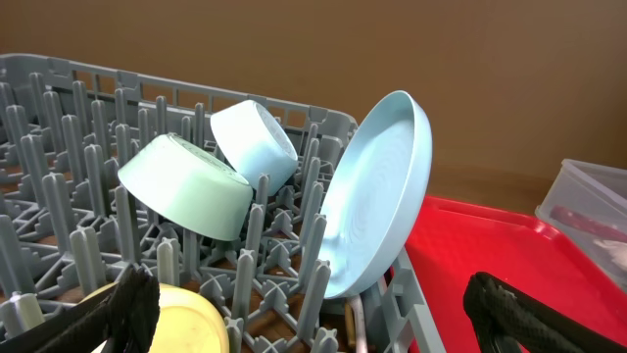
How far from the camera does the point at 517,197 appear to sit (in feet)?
1.940

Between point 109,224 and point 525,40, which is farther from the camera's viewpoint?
point 525,40

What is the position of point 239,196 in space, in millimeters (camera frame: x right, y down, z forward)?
(-64, 17, 271)

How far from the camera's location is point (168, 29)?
530 millimetres

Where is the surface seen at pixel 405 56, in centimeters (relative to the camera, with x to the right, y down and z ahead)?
(16.1, -21.6, 56.8)

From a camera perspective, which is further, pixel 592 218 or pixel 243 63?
pixel 243 63

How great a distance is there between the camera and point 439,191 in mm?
549

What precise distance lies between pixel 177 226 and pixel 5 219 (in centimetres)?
12.7

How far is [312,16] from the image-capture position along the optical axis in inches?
20.83

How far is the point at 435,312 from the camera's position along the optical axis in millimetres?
317

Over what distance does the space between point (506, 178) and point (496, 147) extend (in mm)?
69

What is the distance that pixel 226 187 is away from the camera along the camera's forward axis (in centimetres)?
25.8

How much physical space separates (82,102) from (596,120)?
3.042ft

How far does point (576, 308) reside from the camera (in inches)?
14.39

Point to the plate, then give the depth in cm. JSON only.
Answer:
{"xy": [377, 196], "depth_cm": 29.7}

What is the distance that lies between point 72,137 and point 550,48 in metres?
0.752

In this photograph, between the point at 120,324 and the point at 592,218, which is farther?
the point at 592,218

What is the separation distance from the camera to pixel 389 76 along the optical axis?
0.585 meters
